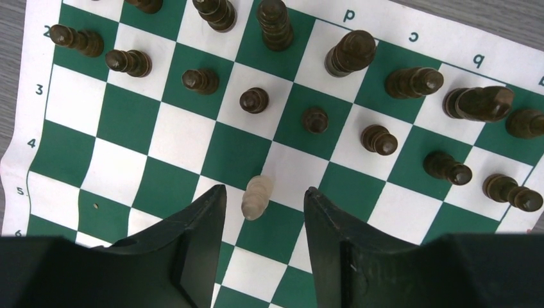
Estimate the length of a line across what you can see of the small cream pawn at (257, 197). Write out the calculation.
Physical size ≈ 1.4 cm
Edges: (244, 193), (268, 202)
Size in the image = √((268 − 244)² + (202 − 193)²) = 26 px
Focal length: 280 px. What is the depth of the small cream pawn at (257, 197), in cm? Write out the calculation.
Depth = focal length × physical size ÷ size in the image = 280 × 1.4 ÷ 26 = 15.1 cm
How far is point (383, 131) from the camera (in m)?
0.15
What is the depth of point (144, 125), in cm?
17.6
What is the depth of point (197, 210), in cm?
10.3
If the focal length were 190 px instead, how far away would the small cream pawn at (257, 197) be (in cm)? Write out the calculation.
Depth = focal length × physical size ÷ size in the image = 190 × 1.4 ÷ 26 = 10.2 cm
